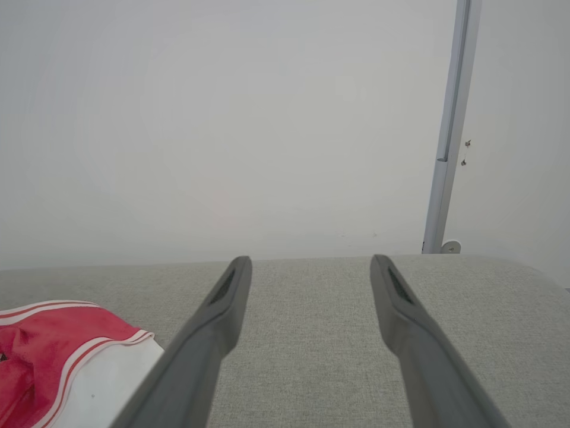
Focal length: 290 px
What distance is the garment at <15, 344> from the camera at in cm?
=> 27.9
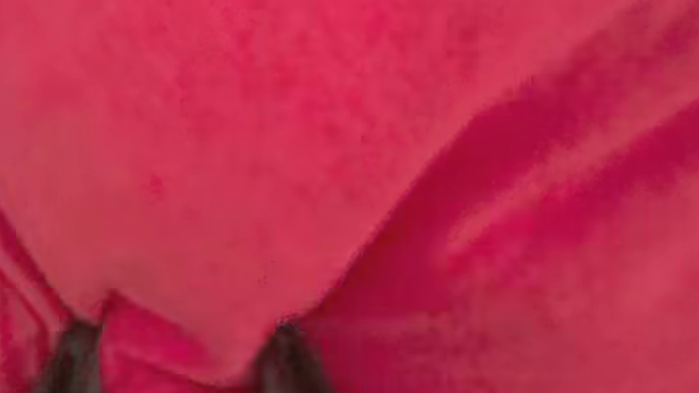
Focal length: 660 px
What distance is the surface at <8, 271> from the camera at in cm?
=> 7.2
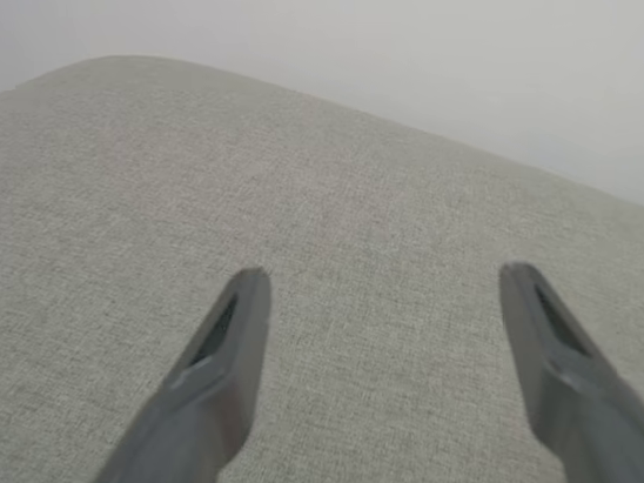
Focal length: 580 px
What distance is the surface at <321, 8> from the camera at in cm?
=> 56.6
